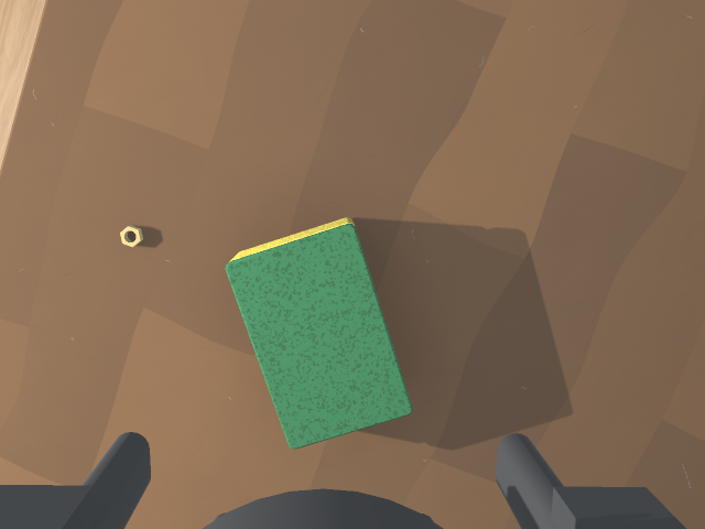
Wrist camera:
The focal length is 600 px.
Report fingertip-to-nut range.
0.188 metres away.

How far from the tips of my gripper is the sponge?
Looks like 0.117 metres.

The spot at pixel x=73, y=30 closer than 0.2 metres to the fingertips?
No.

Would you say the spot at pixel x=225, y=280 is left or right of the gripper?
Left for the spot at pixel x=225, y=280.

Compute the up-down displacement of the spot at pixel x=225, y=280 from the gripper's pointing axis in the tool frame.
Looks like 0.021 metres up.

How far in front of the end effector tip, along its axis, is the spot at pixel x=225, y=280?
Close to 0.154 metres.

